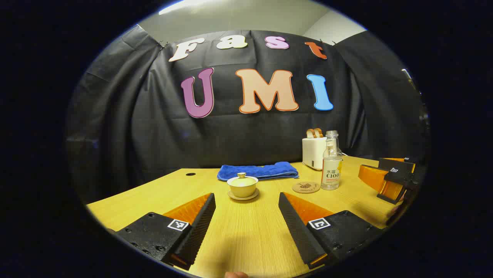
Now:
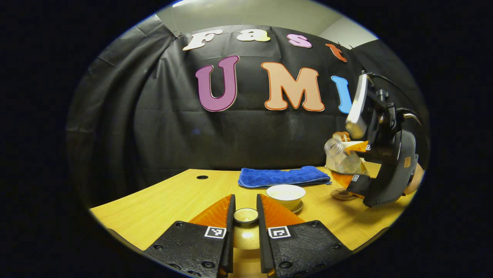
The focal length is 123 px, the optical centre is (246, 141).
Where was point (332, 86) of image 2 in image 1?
[307, 85]
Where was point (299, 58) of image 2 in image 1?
[274, 61]
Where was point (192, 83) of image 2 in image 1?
[179, 93]
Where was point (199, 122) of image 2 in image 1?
[186, 128]
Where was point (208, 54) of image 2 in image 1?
[191, 65]
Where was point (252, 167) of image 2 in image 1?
[233, 164]
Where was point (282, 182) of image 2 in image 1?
[250, 175]
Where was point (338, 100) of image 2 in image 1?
[314, 98]
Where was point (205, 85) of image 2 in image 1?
[189, 95]
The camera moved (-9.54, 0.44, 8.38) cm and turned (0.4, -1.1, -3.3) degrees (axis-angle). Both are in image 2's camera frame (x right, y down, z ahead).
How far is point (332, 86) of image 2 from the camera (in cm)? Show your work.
Match in image 1: (307, 85)
Lens distortion: too large to triangulate
Estimated depth ~ 51.8 cm
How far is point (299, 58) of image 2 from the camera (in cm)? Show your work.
Match in image 1: (274, 61)
Lens distortion: too large to triangulate
Estimated depth ~ 52.3 cm
